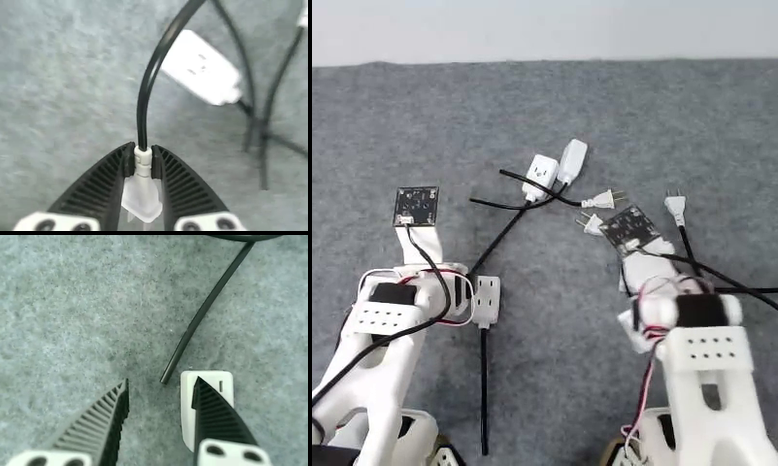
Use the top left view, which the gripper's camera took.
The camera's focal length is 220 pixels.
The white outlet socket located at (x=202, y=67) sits 5.7 inches from the camera.
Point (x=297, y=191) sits 7.7 inches from the camera.
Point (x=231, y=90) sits 6.0 inches from the camera.
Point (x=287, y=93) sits 6.9 inches from the camera.
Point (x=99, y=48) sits 6.0 inches from the camera.
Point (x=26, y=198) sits 6.6 inches from the camera.
